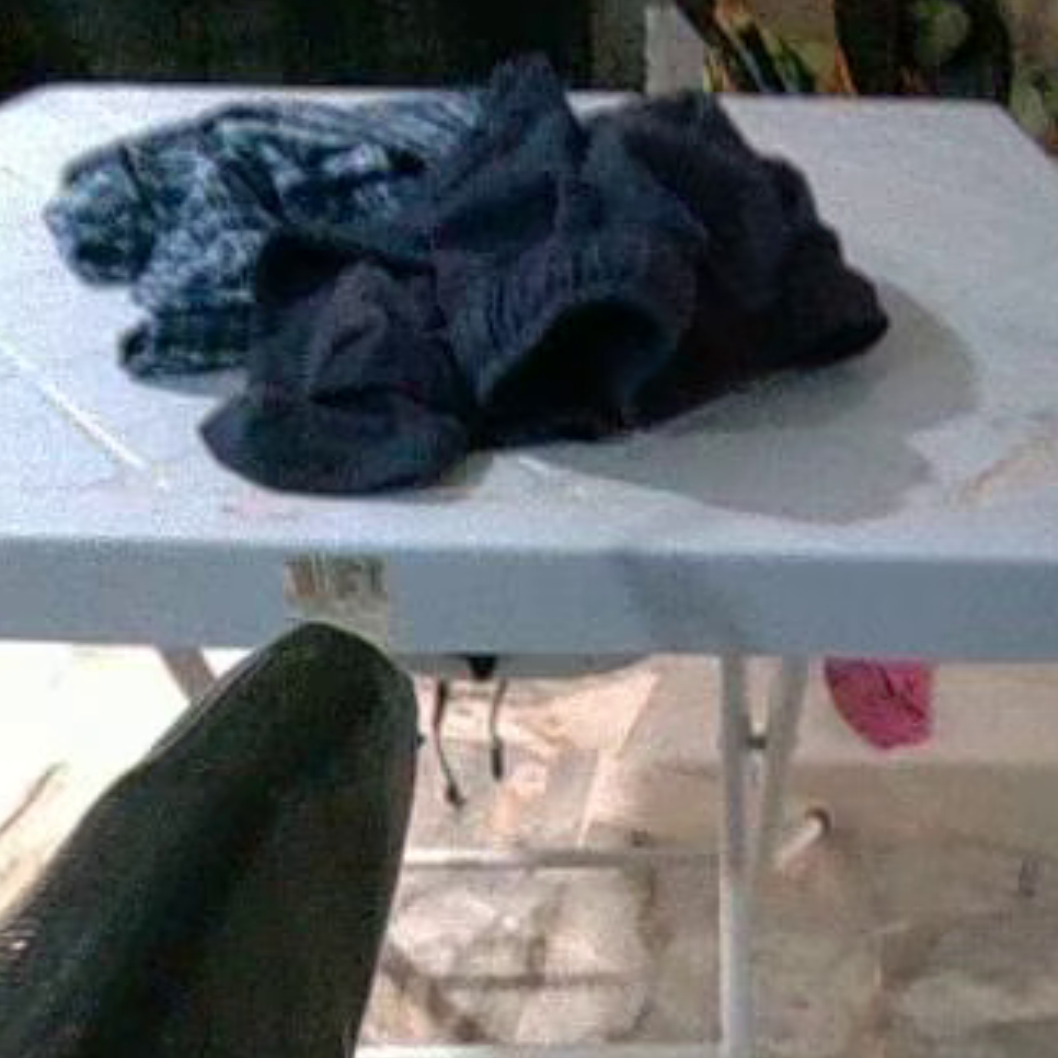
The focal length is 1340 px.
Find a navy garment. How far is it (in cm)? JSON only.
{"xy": [586, 274], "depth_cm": 44.1}
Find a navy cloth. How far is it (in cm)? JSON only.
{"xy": [172, 211], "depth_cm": 61.2}
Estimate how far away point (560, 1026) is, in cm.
117.1
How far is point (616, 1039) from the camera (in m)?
1.159
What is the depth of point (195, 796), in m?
0.072
